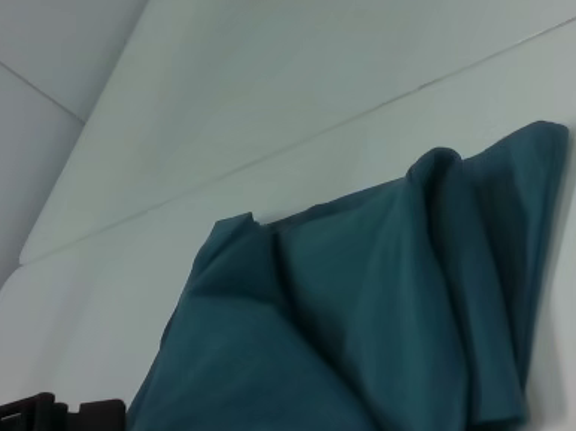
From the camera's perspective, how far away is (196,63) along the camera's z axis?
878 mm

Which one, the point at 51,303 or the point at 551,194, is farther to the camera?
the point at 51,303

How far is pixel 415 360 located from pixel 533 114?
13.4cm

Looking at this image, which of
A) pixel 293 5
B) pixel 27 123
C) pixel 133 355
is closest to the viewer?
pixel 133 355

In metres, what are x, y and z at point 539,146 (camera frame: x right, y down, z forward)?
(0.110, -0.031, 0.407)

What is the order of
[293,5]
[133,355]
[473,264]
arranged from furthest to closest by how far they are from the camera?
1. [293,5]
2. [133,355]
3. [473,264]

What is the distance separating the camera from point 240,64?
2.552 feet

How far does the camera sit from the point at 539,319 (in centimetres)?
36.2

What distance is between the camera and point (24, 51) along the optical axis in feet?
3.451

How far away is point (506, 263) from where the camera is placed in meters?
0.391

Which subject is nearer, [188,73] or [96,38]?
[188,73]

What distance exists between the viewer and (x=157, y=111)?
88.8 cm

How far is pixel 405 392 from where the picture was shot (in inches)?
15.40

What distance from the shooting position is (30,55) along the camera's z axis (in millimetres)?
1056

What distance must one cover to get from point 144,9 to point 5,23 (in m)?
0.200

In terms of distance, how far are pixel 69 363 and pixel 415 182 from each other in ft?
1.230

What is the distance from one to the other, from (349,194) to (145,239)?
9.92 inches

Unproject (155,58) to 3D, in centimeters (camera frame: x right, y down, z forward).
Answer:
(-14.7, -17.5, 99.6)

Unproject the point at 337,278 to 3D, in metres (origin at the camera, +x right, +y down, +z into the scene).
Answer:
(0.026, 0.033, 0.479)

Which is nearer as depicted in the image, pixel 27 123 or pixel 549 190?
pixel 549 190

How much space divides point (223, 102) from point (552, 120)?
0.382m

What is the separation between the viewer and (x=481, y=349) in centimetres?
36.5

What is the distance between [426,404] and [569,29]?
200mm
